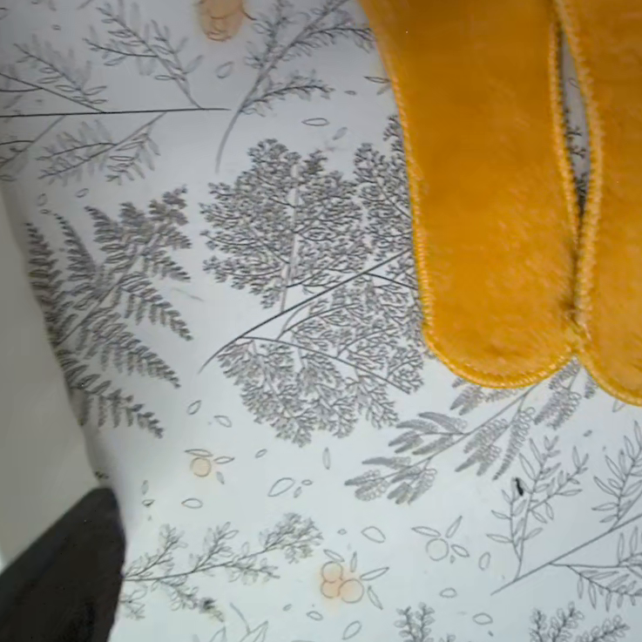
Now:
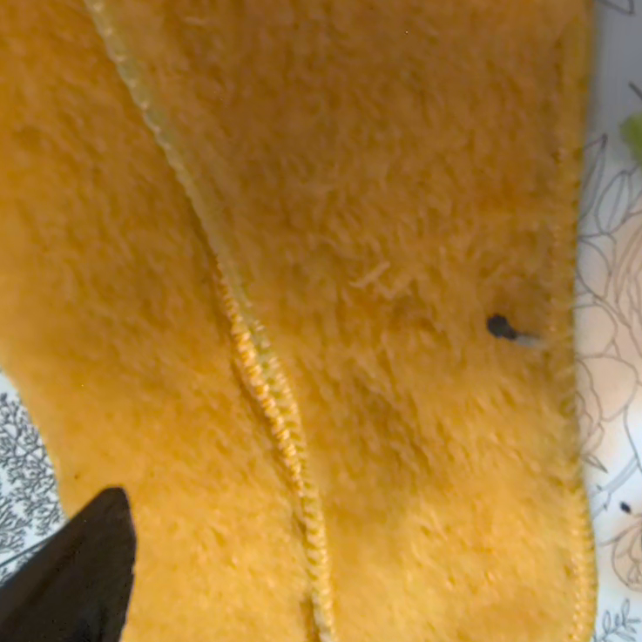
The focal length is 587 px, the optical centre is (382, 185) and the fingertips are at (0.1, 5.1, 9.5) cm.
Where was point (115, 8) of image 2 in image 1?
out of view
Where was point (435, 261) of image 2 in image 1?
out of view
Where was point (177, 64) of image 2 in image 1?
out of view
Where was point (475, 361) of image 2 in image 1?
out of view
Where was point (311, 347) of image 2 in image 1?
[614, 105]
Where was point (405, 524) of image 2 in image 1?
out of view
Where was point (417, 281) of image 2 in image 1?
out of view
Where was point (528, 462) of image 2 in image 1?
out of view
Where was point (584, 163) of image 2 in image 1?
out of view
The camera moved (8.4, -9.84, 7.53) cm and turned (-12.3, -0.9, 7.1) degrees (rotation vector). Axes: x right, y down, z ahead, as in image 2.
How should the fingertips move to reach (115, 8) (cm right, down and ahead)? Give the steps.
In image 1: out of view, so can't triangulate
Estimated depth ≈ 9.4 cm
Right of the camera = (x − centre x) × depth ÷ focal length = (115 − 382) × 9.4 ÷ 587 = -4.3 cm
Down from the camera = (y − centre y) × depth ÷ focal length = (8 − 185) × 9.4 ÷ 587 = -2.8 cm
Offset = (right, down, depth) − fingertips = (-4.3, -2.8, 9.4) − (0.1, 5.1, 9.5) = (-4.4, -7.9, -0.1) cm
Is that point where the fingertips would close? no
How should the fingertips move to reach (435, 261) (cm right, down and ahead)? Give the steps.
In image 1: out of view, so can't triangulate
Estimated depth ≈ 10.1 cm
Right of the camera = (x − centre x) × depth ÷ focal length = (435 − 382) × 10.1 ÷ 587 = 0.9 cm
Down from the camera = (y − centre y) × depth ÷ focal length = (261 − 185) × 10.1 ÷ 587 = 1.3 cm
Offset = (right, down, depth) − fingertips = (0.9, 1.3, 10.1) − (0.1, 5.1, 9.5) = (0.8, -3.8, 0.6) cm
Is that point where the fingertips would close? no
